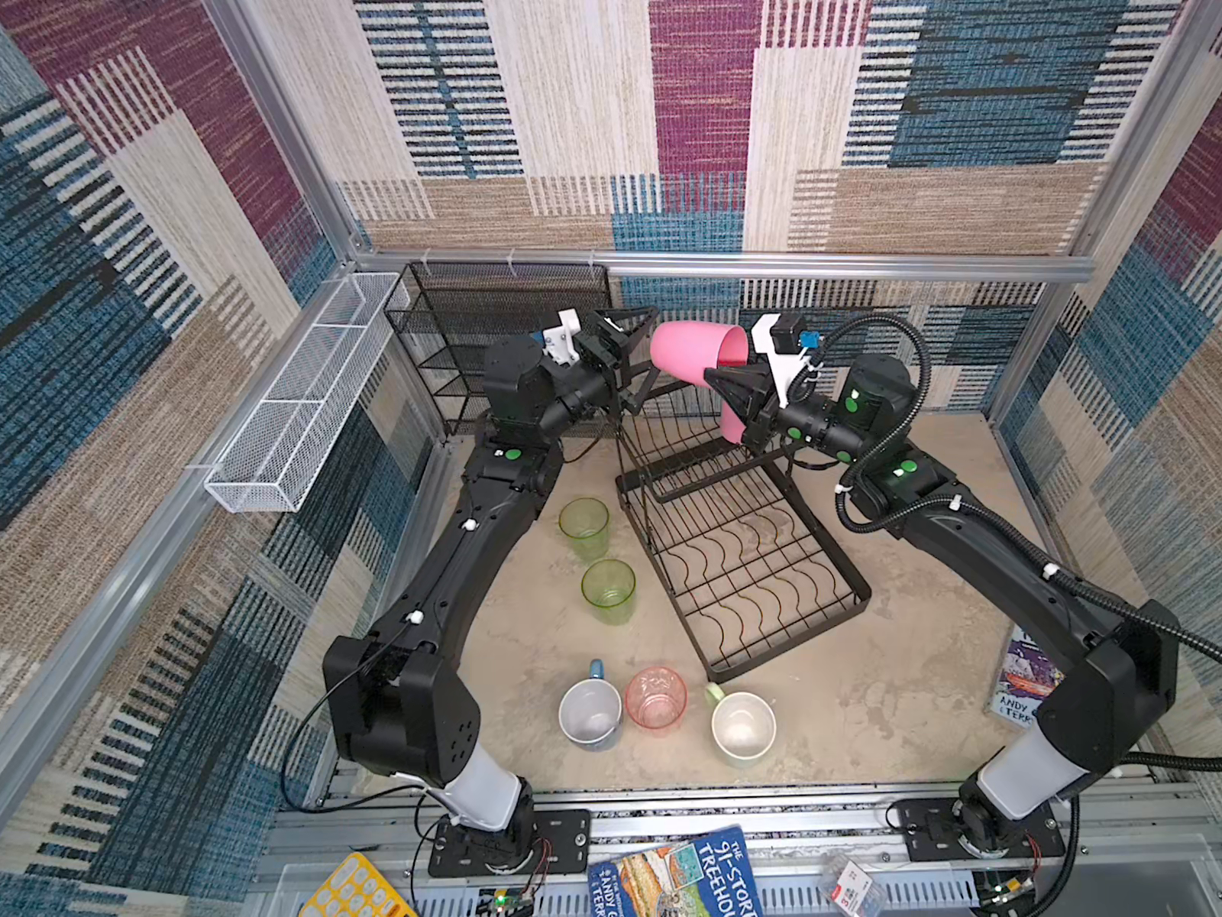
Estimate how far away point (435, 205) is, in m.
0.899
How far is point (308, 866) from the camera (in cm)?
73.7
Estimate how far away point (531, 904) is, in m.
0.717
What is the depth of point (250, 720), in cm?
73.6
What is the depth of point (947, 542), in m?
0.534
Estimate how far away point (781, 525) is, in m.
1.058
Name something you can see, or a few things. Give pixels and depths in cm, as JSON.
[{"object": "small clear plastic box", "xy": [848, 886], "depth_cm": 69.8}, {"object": "white wire mesh basket", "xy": [288, 429], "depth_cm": 75.1}, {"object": "white blue-handled mug", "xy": [589, 709], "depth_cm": 82.9}, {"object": "pink translucent glass cup", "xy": [656, 696], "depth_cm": 86.2}, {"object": "91-storey treehouse book", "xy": [703, 875], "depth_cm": 70.3}]
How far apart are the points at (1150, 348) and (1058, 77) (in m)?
0.397
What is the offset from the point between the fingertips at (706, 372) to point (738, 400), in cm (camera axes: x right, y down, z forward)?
3.6, 3.2, -0.1
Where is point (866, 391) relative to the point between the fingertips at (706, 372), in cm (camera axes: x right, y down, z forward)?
14.5, 4.2, -13.7
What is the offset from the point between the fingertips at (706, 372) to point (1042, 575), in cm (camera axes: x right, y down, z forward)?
27.6, 20.3, -18.9
